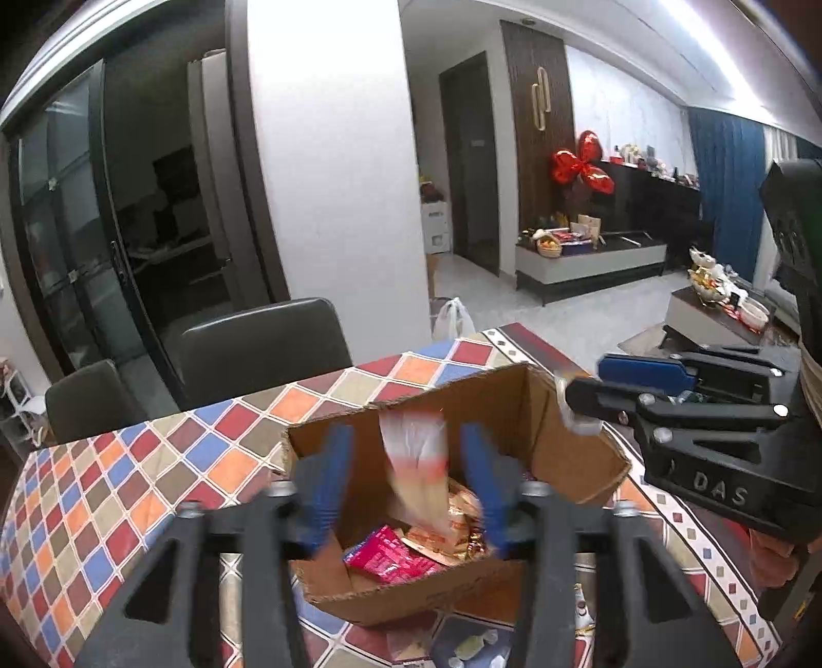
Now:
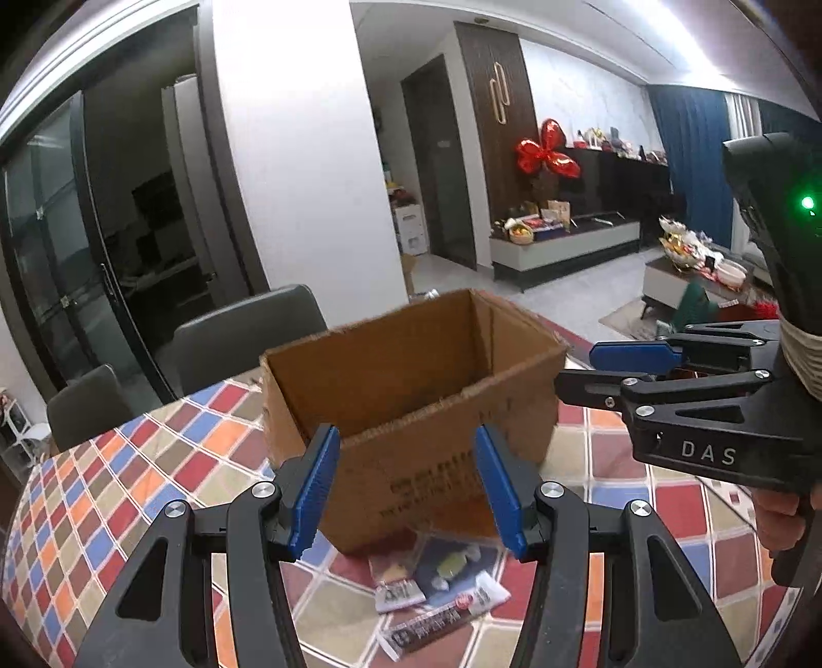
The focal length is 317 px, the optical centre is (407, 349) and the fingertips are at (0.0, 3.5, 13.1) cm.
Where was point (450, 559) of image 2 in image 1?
[468, 641]
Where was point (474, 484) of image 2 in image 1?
[497, 570]
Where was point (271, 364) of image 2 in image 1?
[290, 435]
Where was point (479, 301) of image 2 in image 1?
[535, 381]
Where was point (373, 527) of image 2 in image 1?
[393, 608]
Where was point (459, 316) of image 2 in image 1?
[510, 389]
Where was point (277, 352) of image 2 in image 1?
[298, 425]
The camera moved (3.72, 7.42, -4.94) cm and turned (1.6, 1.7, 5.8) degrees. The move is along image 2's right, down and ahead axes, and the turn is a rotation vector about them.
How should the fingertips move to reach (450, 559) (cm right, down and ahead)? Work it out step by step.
Same point in image 1: (468, 641)
Lens distortion: too large to triangulate
Depth ≈ 22.8 cm
Right of the camera ≈ 3.7 cm
Down from the camera ≈ 18.1 cm
From the fingertips = (right, down, depth) - fingertips = (3.7, 18.1, 22.8) - (0.0, 3.5, 13.1) = (3.7, 14.6, 9.7) cm
Between the fingers? no
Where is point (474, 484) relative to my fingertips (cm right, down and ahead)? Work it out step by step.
Same point in image 1: (497, 570)
Lens distortion: too large to triangulate
Depth ≈ 26.1 cm
Right of the camera ≈ 6.1 cm
Down from the camera ≈ 12.2 cm
From the fingertips = (right, down, depth) - fingertips = (6.1, 12.2, 26.1) - (0.0, 3.5, 13.1) = (6.1, 8.7, 13.0) cm
Between the fingers? no
